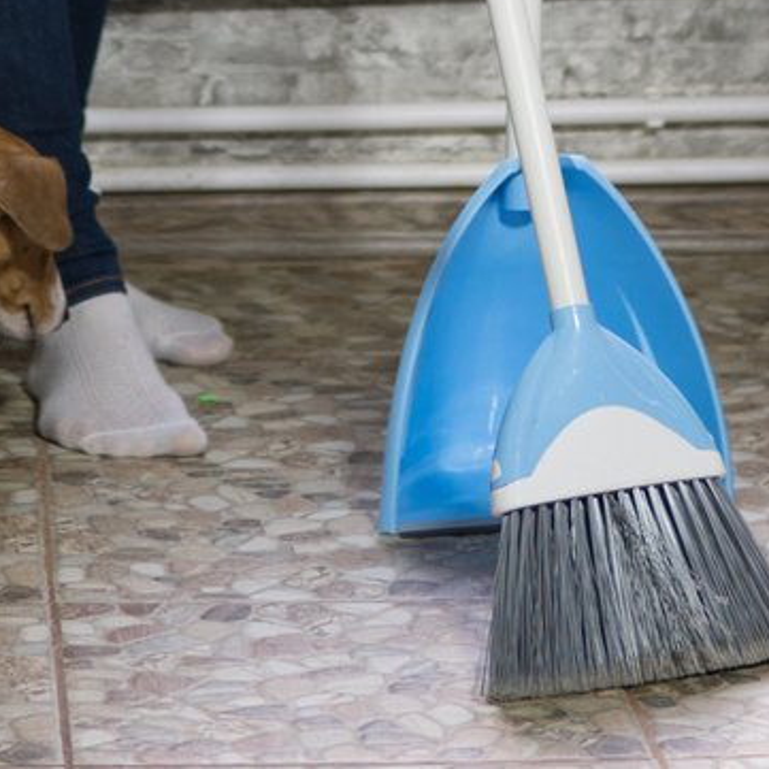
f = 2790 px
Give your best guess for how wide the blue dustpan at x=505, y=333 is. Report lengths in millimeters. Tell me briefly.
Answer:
The blue dustpan at x=505, y=333 measures 265 millimeters across.
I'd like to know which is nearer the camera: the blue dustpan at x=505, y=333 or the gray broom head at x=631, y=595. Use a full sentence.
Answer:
Out of the blue dustpan at x=505, y=333 and the gray broom head at x=631, y=595, closest to the camera is the gray broom head.
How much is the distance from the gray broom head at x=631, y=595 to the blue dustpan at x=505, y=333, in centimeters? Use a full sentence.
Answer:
The distance of the gray broom head at x=631, y=595 from the blue dustpan at x=505, y=333 is about 34.0 centimeters.
